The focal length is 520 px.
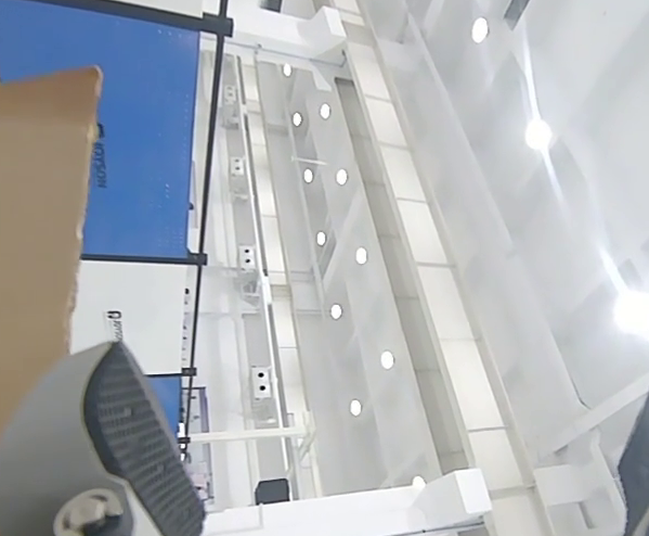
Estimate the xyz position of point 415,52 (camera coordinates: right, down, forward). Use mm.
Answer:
(1392, -3244, 8297)

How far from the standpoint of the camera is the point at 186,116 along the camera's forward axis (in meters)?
2.569

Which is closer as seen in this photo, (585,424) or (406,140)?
(585,424)

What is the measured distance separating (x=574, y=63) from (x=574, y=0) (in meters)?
0.684

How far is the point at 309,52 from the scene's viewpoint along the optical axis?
8.723 metres

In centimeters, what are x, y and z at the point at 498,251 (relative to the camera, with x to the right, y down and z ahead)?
(226.8, -23.6, 664.9)

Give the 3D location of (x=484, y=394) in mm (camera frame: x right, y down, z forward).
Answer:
(2128, 1657, 6558)

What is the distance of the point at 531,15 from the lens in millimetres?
6471

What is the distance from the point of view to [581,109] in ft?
18.685

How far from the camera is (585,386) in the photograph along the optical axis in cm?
554.2

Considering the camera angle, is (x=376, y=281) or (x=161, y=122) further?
(x=376, y=281)

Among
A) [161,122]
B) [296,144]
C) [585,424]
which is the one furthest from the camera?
[296,144]

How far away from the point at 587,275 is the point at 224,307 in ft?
18.184

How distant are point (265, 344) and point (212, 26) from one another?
21.726 ft

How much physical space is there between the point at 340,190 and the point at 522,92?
11.623 ft

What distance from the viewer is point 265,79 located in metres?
10.547

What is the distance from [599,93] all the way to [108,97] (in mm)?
4984

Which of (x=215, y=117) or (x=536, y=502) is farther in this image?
(x=536, y=502)

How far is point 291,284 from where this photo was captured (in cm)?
914.7

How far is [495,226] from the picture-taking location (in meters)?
6.692

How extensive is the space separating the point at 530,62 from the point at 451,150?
1.513m

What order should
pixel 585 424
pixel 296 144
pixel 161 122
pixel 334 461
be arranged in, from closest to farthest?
pixel 161 122
pixel 585 424
pixel 334 461
pixel 296 144

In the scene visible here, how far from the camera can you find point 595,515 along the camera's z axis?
5695mm
